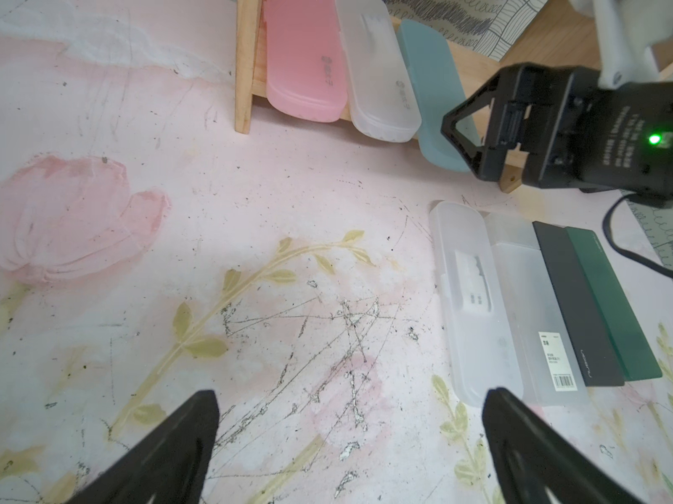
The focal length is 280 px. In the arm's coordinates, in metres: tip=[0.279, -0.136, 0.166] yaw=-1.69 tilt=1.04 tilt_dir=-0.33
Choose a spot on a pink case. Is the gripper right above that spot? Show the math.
Pink case: pixel (307, 85)
Going straight down, the gripper lands at: (285, 415)
Error right in the picture ≈ -0.022 m (measured parallel to the ground, though from here the point appears right of the landing spot)
Error up in the picture ≈ 0.237 m
Picture right, in the arm's axes = (cos(yaw), sin(yaw)) = (cos(-1.69), sin(-1.69)) = (-0.119, -0.993)
Picture up, in the arm's axes = (-sin(yaw), cos(yaw)) = (0.993, -0.119)
Move = error right * picture right + error up * picture up = -0.022 * (-0.119, -0.993) + 0.237 * (0.993, -0.119) = (0.238, -0.006) m
New position = tip + move = (0.279, -0.136) + (0.238, -0.006) = (0.517, -0.142) m
Length of the move = sqrt(0.238^2 + (-0.006)^2) = 0.238 m
Lined up (within 0.02 m)? 0.238 >= 0.02, so no
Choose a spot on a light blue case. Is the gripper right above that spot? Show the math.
Light blue case: pixel (425, 48)
Going straight down, the gripper lands at: (285, 415)
Error right in the picture ≈ 0.117 m
Error up in the picture ≈ 0.380 m
Picture right, in the arm's axes = (cos(yaw), sin(yaw)) = (cos(-1.69), sin(-1.69)) = (-0.119, -0.993)
Picture up, in the arm's axes = (-sin(yaw), cos(yaw)) = (0.993, -0.119)
Move = error right * picture right + error up * picture up = 0.117 * (-0.119, -0.993) + 0.380 * (0.993, -0.119) = (0.363, -0.161) m
New position = tip + move = (0.279, -0.136) + (0.363, -0.161) = (0.642, -0.297) m
Length of the move = sqrt(0.363^2 + (-0.161)^2) = 0.397 m
Lined up (within 0.02 m)? 0.397 >= 0.02, so no
